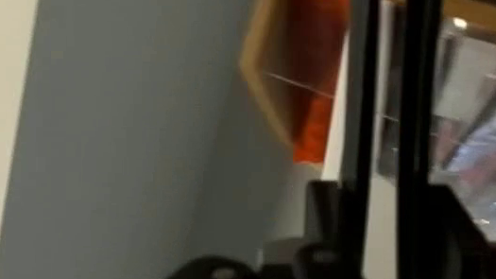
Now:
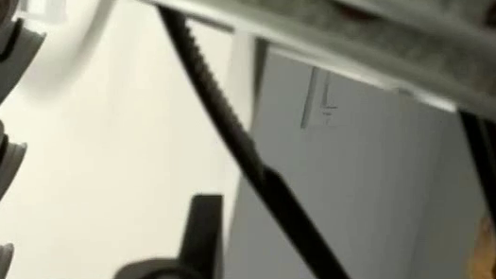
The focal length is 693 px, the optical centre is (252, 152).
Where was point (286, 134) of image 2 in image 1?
out of view
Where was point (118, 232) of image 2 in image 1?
out of view
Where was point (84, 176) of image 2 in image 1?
out of view
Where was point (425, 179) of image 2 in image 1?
out of view
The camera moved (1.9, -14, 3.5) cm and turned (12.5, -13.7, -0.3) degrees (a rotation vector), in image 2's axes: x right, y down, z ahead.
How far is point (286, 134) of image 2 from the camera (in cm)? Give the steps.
Match in image 1: out of view, so can't triangulate
Estimated depth ≈ 75.4 cm
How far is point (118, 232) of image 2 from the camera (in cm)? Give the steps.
Match in image 1: out of view, so can't triangulate
Estimated depth ≈ 77.9 cm
